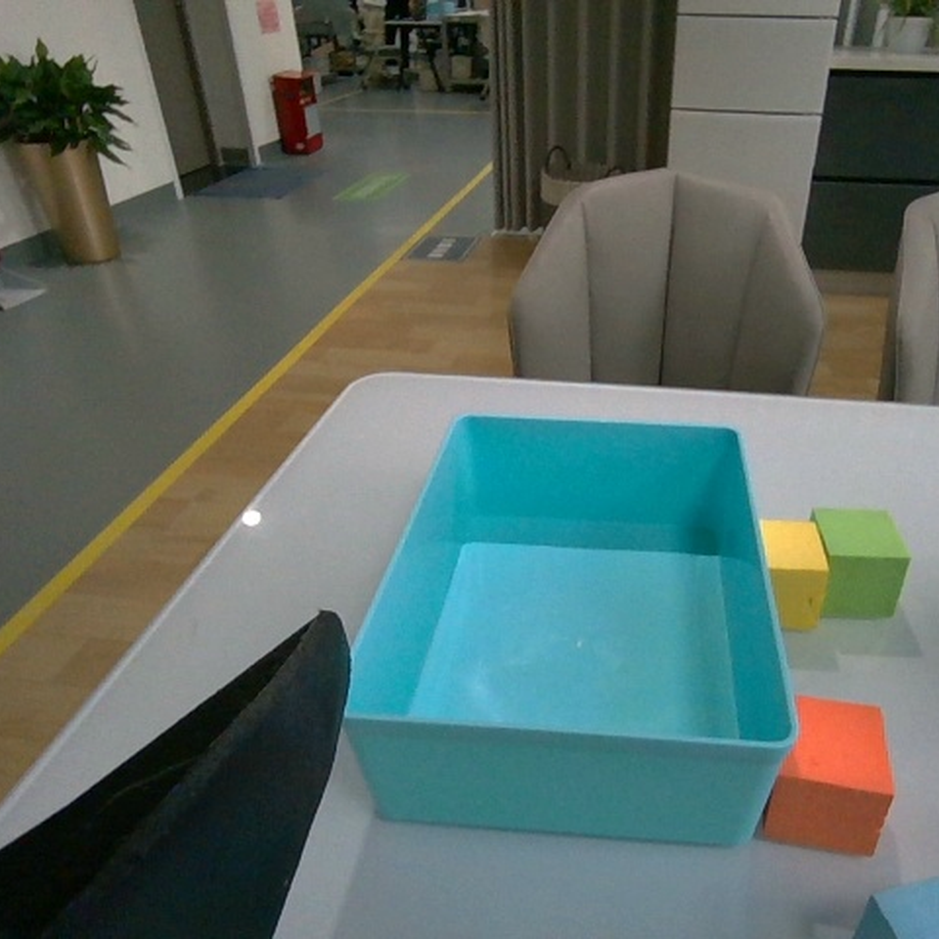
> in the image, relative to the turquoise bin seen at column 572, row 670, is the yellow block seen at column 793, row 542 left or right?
Right.
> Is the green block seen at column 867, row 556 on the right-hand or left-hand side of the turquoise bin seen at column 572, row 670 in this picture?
Right.
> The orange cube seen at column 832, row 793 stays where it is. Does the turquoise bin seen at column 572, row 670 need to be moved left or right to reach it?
Right.
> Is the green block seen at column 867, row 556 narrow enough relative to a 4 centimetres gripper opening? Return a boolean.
False
